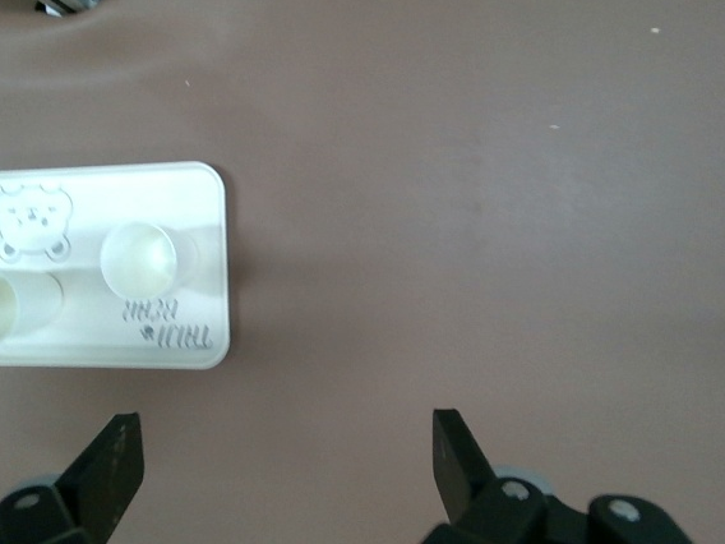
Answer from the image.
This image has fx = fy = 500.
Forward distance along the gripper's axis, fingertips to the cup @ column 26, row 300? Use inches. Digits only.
13.3
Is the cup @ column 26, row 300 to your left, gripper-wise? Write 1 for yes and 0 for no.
1
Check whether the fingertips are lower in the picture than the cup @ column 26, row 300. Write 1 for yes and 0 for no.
1
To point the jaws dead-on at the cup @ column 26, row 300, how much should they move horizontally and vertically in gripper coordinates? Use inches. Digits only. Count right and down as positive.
[-11.3, 1.6]
